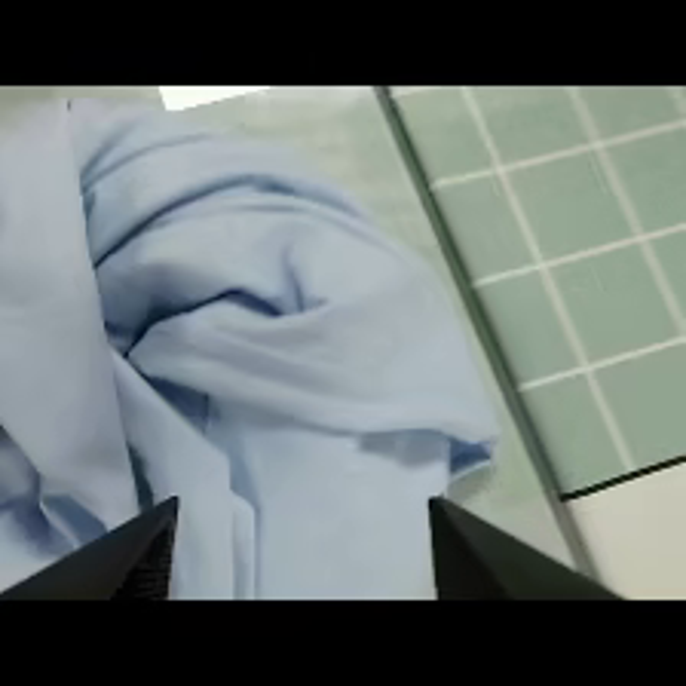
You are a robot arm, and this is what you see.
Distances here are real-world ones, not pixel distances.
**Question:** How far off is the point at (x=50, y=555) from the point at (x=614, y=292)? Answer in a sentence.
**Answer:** The point at (x=614, y=292) and the point at (x=50, y=555) are 0.277 meters apart.

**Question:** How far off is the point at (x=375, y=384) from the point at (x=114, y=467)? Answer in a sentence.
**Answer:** The point at (x=114, y=467) and the point at (x=375, y=384) are 0.114 meters apart.

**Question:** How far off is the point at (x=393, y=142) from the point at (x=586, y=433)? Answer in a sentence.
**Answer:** The point at (x=586, y=433) and the point at (x=393, y=142) are 0.163 meters apart.

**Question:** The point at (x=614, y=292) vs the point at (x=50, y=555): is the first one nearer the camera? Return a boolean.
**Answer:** false

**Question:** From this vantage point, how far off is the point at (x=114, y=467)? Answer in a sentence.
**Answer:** The image puts the point at (x=114, y=467) at a depth of 0.282 meters.

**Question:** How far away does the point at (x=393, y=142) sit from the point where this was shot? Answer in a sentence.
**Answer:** Looking through the camera, the point at (x=393, y=142) is about 0.337 meters away.

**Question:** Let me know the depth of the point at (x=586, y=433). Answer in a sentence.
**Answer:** The image puts the point at (x=586, y=433) at a depth of 0.317 meters.

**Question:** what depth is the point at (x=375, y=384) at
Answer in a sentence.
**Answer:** The distance from the camera to the point at (x=375, y=384) comes out to 0.302 meters.

